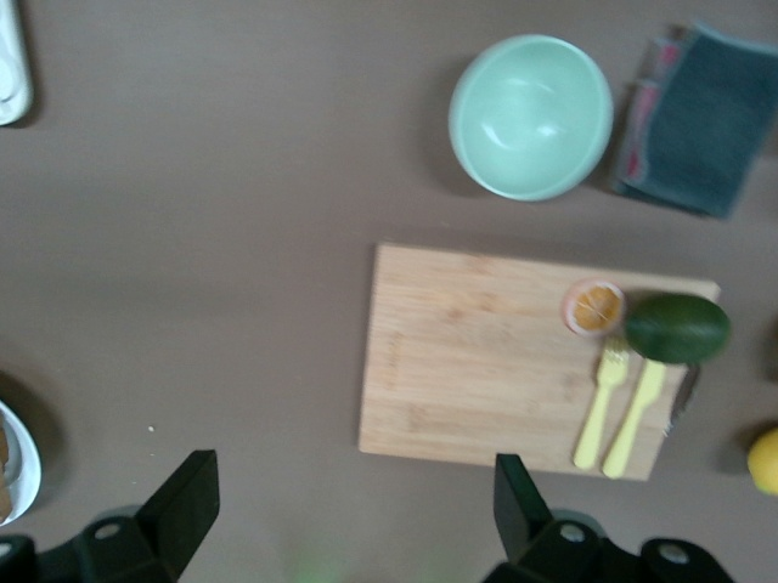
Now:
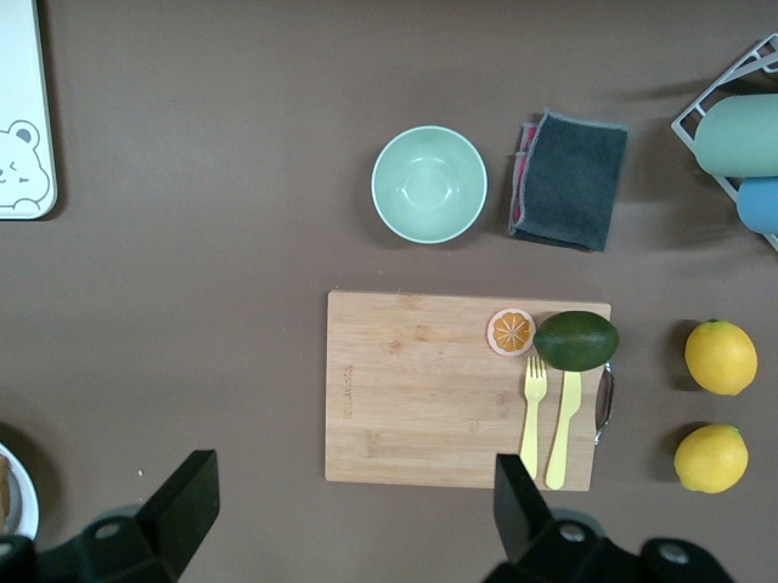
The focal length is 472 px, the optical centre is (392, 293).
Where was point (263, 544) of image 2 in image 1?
[285, 507]
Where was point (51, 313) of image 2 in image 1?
[36, 247]
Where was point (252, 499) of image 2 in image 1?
[275, 464]
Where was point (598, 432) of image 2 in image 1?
[671, 423]
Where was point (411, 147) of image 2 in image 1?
[509, 65]
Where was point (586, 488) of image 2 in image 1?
[645, 478]
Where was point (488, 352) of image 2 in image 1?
[562, 329]
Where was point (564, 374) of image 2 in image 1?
[647, 361]
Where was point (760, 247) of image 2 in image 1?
out of view
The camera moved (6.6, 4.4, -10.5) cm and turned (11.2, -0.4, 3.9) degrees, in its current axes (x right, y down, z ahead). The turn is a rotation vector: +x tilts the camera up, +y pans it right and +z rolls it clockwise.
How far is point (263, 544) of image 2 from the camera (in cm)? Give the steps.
Match in image 1: (285, 507)
Lens distortion: small
Without the rotation = (285, 507) rotated by (-11.2, 0.4, -3.9) degrees = (296, 638)
Parallax in y = 638 − 544 = 94 px
Pixels from centre = 638 − 293 = 345 px
Depth = (focal length × move down − pixels from centre × move ahead) / parallax = (472 × 4.4 − 345 × (-10.5)) / 94 = (2076.8 − (-3622.5)) / 94 = 5699.3 / 94 = 60.6 cm
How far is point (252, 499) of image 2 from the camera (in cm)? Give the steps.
Match in image 1: (275, 464)
Lens distortion: small
Without the rotation = (275, 464) rotated by (-11.2, 0.4, -3.9) degrees = (283, 586)
Parallax in y = 586 − 499 = 87 px
Pixels from centre = 586 − 293 = 293 px
Depth = (focal length × move down − pixels from centre × move ahead) / parallax = (472 × 4.4 − 293 × (-10.5)) / 87 = (2076.8 − (-3076.5)) / 87 = 5153.3 / 87 = 59.2 cm
